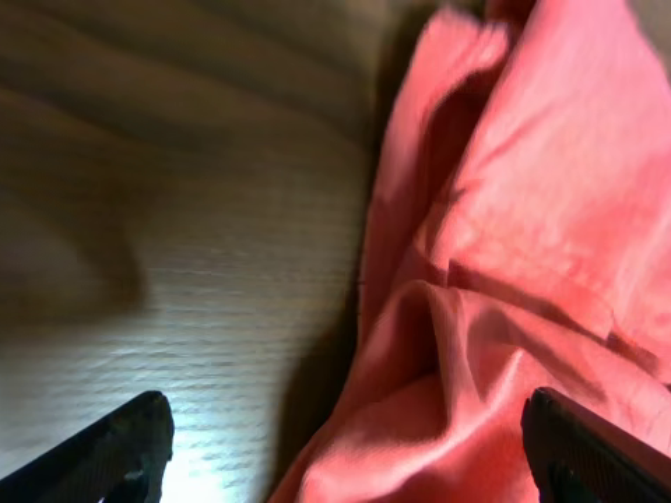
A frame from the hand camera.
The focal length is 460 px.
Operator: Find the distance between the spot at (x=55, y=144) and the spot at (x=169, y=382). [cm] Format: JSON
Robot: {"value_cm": 6.6}
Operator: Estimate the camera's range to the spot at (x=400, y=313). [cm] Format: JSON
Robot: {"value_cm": 13.8}
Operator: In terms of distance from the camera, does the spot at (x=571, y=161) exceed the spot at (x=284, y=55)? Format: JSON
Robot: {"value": true}
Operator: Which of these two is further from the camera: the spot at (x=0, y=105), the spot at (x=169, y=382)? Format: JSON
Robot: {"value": "spot at (x=169, y=382)"}
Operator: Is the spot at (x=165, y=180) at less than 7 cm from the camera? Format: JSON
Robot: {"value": false}
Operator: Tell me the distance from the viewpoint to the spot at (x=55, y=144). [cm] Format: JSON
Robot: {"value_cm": 10.5}
